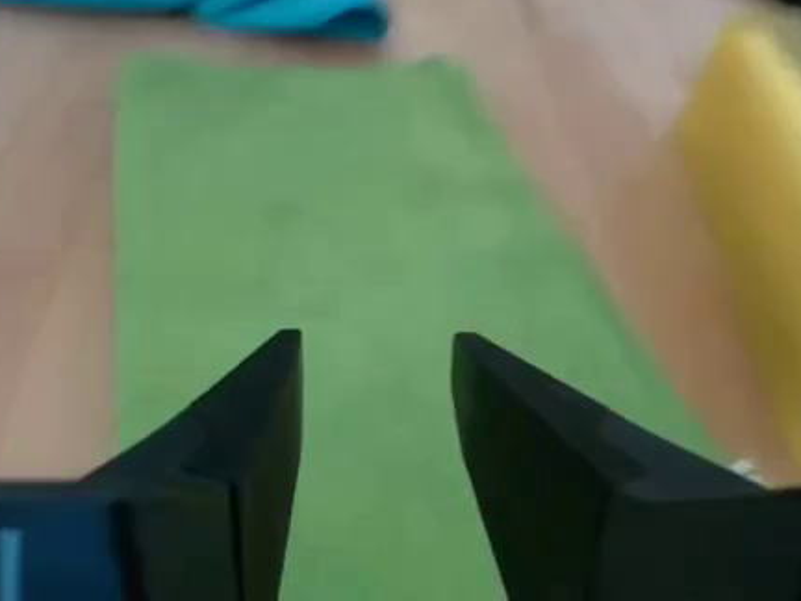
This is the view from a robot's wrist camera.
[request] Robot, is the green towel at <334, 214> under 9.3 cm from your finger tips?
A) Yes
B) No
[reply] B
